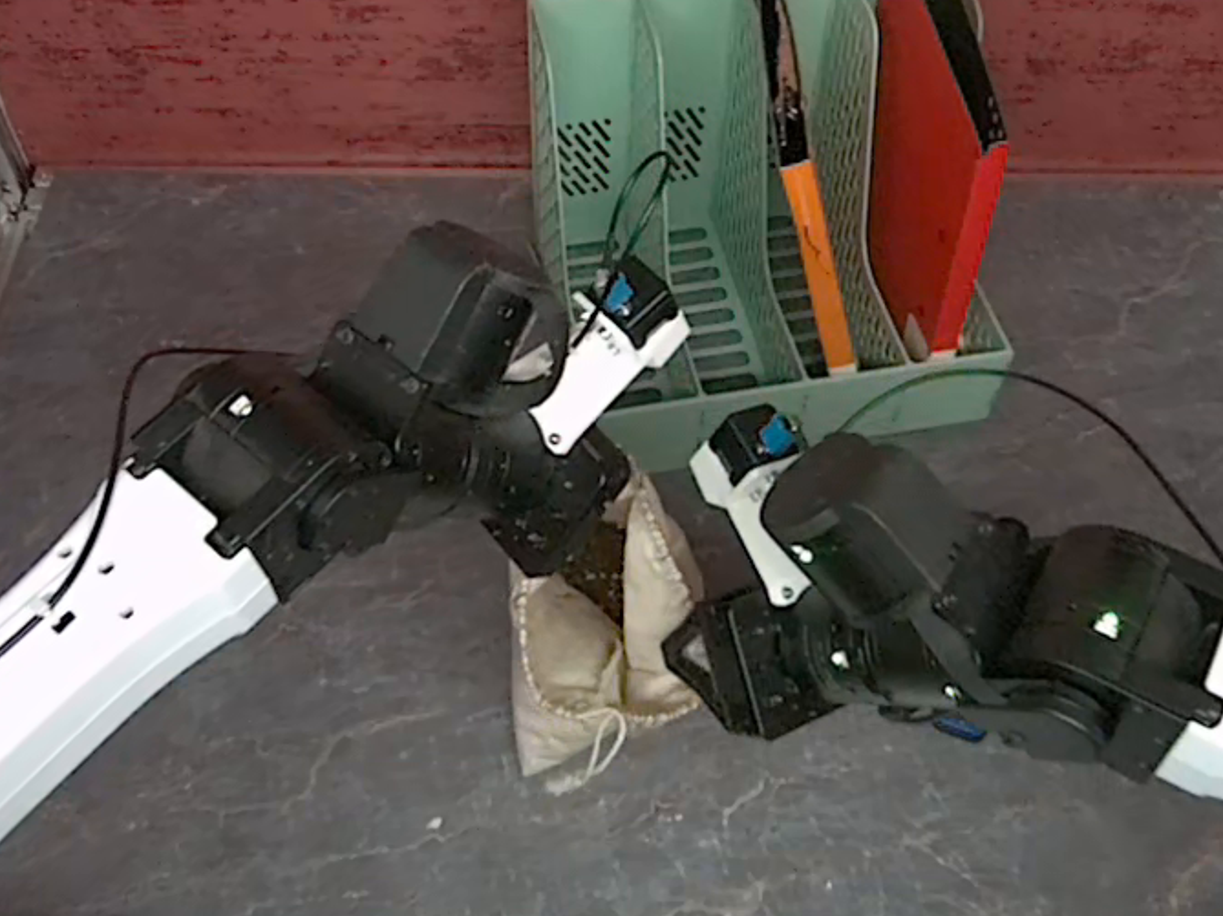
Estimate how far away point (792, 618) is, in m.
0.62
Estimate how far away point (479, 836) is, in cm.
86.1
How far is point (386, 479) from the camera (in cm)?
50.0
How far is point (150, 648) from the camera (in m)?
0.45
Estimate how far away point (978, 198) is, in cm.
85.8
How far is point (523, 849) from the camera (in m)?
0.85
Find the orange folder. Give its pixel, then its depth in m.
(777, 26), 0.902 m
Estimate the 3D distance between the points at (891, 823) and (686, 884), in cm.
14.2
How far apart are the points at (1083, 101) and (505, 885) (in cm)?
82.9
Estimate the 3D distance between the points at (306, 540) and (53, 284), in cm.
78.2
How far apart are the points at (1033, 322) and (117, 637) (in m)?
0.89
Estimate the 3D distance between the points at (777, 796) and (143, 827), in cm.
41.6
